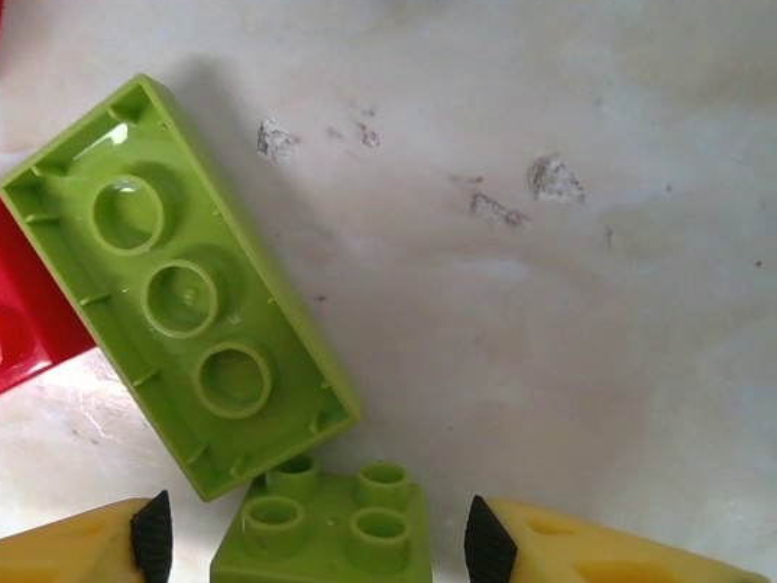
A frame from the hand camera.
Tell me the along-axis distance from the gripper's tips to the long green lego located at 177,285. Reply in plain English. 0.020 m ahead.
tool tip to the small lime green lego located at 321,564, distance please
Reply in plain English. Estimated at 0.011 m.
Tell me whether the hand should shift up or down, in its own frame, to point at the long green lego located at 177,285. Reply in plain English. Move the gripper up.
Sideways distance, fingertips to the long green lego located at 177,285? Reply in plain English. Approximately 0.024 m left.
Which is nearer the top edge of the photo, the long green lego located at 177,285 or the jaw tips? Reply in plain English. The long green lego located at 177,285 is closer to the top edge than the jaw tips.
